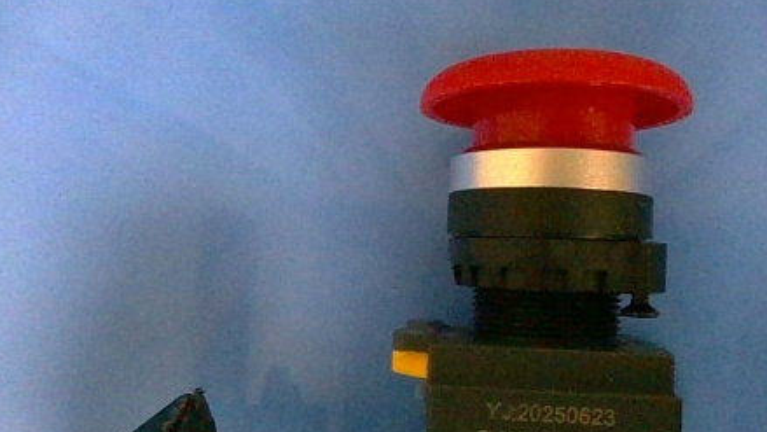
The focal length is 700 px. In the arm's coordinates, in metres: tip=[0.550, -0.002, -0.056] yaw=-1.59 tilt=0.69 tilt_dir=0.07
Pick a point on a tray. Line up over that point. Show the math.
Tray: at (124, 172)
Where the gripper would land: (480, 400)
Gap right in the picture ≈ -0.065 m
Gap up in the picture ≈ 0.038 m
Picture right, in the arm's axes = (cos(yaw), sin(yaw)) = (cos(-1.59), sin(-1.59)) = (-0.019, -1.000)
Picture up, in the arm's axes = (-sin(yaw), cos(yaw)) = (1.000, -0.019)
Move = gap right · picture right + gap up · picture up = -0.065 · (-0.019, -1.000) + 0.038 · (1.000, -0.019) = (0.039, 0.064) m
Goal = tip + move = (0.550, -0.002) + (0.039, 0.064) = (0.589, 0.062) m
Distance to move = √(0.039² + 0.064²) = 0.075 m
Lined up before the move (within 0.02 m)? 0.075 ≥ 0.02, so no
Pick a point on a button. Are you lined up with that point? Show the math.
Button: at (556, 261)
Where the gripper would land: (480, 400)
Gap right in the picture ≈ 0.008 m
Gap up in the picture ≈ 0.017 m
Picture right, in the arm's axes = (cos(yaw), sin(yaw)) = (cos(-1.59), sin(-1.59)) = (-0.019, -1.000)
Picture up, in the arm's axes = (-sin(yaw), cos(yaw)) = (1.000, -0.019)
Move = gap right · picture right + gap up · picture up = 0.008 · (-0.019, -1.000) + 0.017 · (1.000, -0.019) = (0.017, -0.008) m
Goal = tip + move = (0.550, -0.002) + (0.017, -0.008) = (0.567, -0.010) m
Distance to move = √(0.017² + (-0.008)²) = 0.019 m
Lined up (within 0.02 m)? 0.019 < 0.02, so yes
